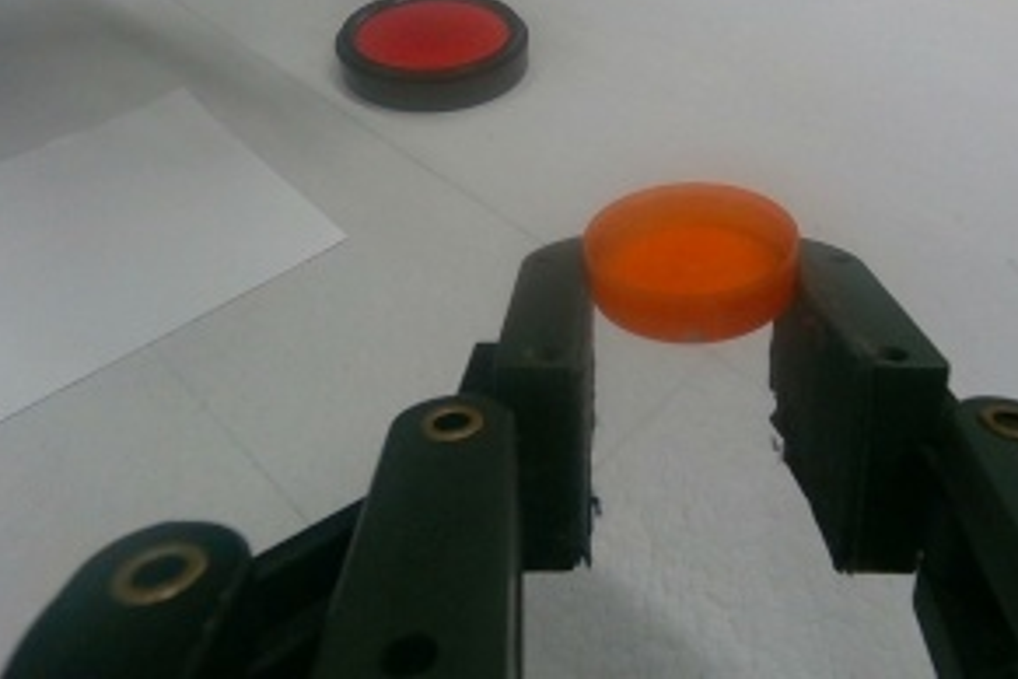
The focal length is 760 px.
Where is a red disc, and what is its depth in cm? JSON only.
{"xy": [435, 36], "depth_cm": 27.6}
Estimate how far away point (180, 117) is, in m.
0.25
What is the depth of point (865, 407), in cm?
6.9
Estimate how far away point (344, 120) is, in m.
0.26
